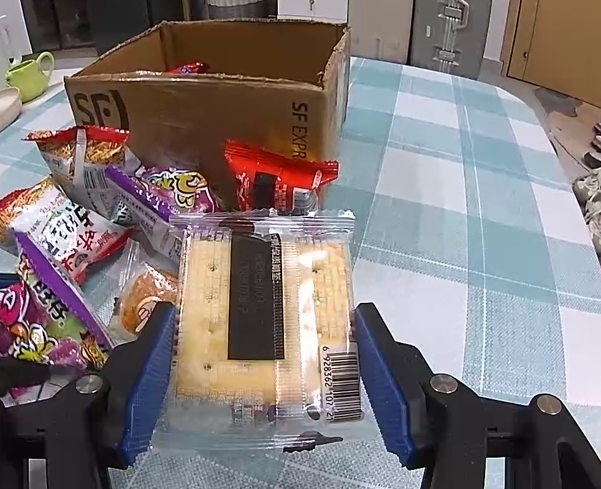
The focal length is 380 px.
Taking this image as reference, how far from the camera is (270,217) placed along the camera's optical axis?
133 mm

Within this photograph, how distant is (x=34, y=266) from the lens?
0.483 ft

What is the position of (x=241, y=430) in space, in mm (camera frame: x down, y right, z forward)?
(56, -16, 102)

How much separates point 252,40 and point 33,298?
1.126ft

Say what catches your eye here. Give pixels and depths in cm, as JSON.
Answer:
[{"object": "black label", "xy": [262, 314], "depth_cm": 11.6}, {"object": "teal-and-white checked cloth", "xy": [462, 173], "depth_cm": 36.9}]

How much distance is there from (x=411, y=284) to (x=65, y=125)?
50.9 centimetres

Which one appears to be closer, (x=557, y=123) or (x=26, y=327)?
(x=26, y=327)

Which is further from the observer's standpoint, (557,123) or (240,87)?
(557,123)

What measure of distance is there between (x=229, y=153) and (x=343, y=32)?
199 mm

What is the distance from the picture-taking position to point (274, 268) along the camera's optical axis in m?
0.124

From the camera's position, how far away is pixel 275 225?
0.432 ft

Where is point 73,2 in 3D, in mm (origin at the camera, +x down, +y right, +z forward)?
(-2047, -1903, 2279)

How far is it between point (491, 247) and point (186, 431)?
0.279m

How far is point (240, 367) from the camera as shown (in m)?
0.109

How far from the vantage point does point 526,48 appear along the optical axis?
7.622ft

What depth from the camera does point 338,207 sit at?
322mm

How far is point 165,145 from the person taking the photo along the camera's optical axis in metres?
0.282

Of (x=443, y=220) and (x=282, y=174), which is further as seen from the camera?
(x=443, y=220)
